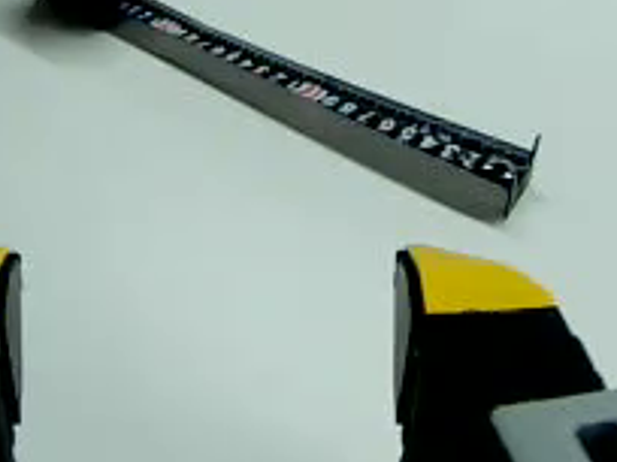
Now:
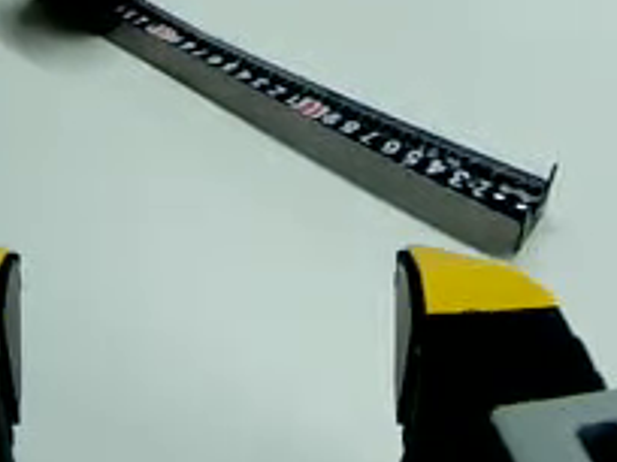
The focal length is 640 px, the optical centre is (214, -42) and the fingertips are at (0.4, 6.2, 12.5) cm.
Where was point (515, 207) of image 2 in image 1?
[502, 176]
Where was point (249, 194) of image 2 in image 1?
[254, 173]
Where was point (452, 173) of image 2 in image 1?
[443, 147]
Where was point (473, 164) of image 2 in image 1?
[462, 138]
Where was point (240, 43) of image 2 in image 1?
[241, 34]
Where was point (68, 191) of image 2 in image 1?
[74, 186]
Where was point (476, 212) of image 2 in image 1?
[465, 181]
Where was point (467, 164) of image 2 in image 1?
[457, 138]
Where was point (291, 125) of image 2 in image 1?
[292, 107]
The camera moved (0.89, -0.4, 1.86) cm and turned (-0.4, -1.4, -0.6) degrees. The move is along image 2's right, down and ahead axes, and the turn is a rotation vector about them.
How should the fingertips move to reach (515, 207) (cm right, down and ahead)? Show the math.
Same point in image 1: (502, 176)
Lens distortion: too large to triangulate
Depth by eye ≈ 18.3 cm
Right of the camera ≈ 9.9 cm
Down from the camera ≈ 8.2 cm
From the fingertips = (right, down, depth) - fingertips = (9.9, 8.2, 18.3) - (0.4, 6.2, 12.5) = (9.5, 2.0, 5.8) cm
Between the fingers? no
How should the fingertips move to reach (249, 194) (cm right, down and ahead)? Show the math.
Same point in image 1: (254, 173)
Lens distortion: too large to triangulate
Depth by eye ≈ 23.1 cm
Right of the camera ≈ 1.3 cm
Down from the camera ≈ 9.0 cm
From the fingertips = (right, down, depth) - fingertips = (1.3, 9.0, 23.1) - (0.4, 6.2, 12.5) = (0.9, 2.8, 10.6) cm
Between the fingers? no
